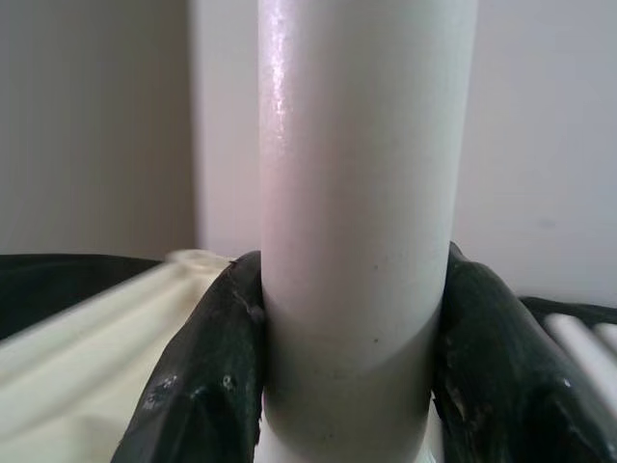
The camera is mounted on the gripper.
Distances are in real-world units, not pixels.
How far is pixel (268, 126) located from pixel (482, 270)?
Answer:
4.6 centimetres.
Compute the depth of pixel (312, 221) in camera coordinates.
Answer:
6.3 centimetres.
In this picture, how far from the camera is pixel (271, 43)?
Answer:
6.4 centimetres.
